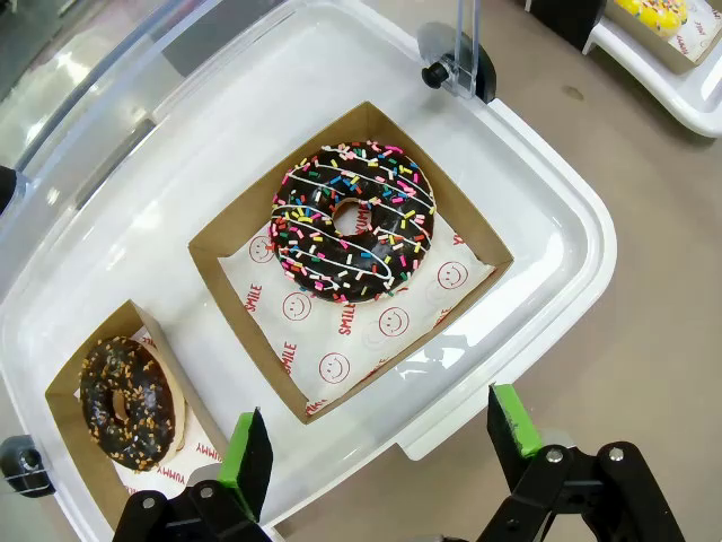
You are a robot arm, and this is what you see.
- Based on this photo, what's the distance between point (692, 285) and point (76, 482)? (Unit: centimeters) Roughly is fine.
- 49 centimetres
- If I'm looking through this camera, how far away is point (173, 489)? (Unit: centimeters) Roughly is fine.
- 24 centimetres
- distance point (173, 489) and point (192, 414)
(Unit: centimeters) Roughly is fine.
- 6 centimetres
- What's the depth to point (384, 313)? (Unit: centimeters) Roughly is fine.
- 23 centimetres
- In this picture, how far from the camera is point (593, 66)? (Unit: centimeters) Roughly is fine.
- 25 centimetres
